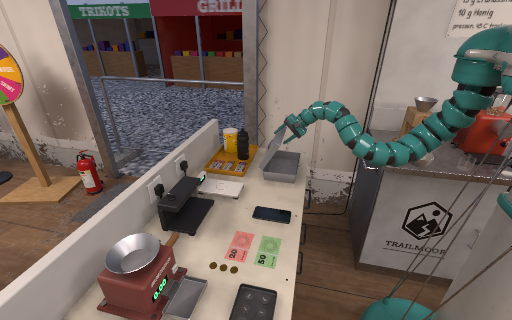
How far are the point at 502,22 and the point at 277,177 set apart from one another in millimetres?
1608

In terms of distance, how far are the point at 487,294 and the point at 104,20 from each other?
44.071 feet

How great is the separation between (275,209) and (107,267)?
0.611 metres

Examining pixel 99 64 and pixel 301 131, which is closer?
pixel 301 131

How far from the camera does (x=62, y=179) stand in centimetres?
279.5

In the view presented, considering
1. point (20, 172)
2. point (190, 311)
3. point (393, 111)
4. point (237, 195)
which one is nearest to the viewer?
point (190, 311)

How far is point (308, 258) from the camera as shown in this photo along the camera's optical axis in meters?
1.877

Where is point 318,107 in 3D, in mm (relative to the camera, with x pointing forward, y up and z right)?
(1054, 225, 268)

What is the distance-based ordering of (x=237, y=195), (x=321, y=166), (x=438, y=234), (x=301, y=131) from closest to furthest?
(x=237, y=195) < (x=301, y=131) < (x=438, y=234) < (x=321, y=166)

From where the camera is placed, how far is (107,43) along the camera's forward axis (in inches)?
356.93

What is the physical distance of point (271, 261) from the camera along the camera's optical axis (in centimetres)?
79.9

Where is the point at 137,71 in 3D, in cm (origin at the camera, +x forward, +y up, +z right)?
(872.9, 314.6, -421.2)

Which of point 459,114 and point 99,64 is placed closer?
point 459,114

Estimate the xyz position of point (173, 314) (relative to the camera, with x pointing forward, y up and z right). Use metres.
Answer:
(0.648, -0.408, -0.218)

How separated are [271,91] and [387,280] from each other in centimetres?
165.8

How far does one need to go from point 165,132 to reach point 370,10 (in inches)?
142.07

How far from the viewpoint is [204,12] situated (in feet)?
20.872

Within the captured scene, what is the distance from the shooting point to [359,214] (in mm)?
1853

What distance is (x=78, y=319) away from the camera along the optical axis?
64.0 cm

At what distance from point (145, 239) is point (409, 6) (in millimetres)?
1879

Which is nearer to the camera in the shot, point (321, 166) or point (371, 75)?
point (371, 75)

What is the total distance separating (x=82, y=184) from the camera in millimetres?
2776

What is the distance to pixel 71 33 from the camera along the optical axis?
218.9 cm
